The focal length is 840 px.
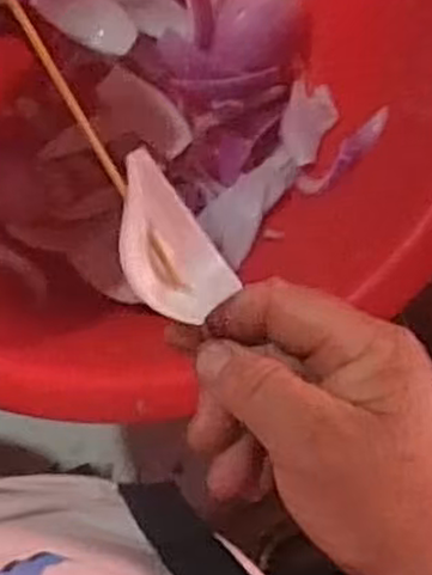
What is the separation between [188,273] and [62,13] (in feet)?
0.65

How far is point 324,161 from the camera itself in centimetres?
45.7

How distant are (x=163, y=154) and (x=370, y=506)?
235mm

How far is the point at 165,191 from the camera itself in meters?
0.30

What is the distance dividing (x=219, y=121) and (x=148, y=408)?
6.94 inches

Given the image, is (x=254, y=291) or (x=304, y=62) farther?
(x=304, y=62)

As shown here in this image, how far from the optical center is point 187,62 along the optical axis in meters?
0.46

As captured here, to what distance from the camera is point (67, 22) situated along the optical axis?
43.7 centimetres

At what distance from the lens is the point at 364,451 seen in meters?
0.27

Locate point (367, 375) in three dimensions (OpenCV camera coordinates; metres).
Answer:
(0.051, 0.030, 0.289)

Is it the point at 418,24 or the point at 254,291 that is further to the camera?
the point at 418,24

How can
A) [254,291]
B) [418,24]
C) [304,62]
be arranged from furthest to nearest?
[304,62], [418,24], [254,291]

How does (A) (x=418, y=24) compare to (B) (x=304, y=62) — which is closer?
(A) (x=418, y=24)

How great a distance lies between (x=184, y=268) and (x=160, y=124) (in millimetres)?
153

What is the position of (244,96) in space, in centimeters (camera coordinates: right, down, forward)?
(1.5, -10.3, 45.7)

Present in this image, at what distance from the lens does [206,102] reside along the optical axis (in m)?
0.46

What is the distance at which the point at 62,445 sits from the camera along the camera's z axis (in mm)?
679

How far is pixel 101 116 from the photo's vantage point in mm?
446

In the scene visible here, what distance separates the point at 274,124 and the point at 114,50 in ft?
0.32

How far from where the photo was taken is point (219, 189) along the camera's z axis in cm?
46.8

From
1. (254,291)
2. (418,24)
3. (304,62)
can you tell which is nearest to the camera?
(254,291)

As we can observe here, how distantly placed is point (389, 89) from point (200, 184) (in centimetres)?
10.9

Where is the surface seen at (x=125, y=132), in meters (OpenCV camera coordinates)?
(-0.049, -0.083, 0.446)
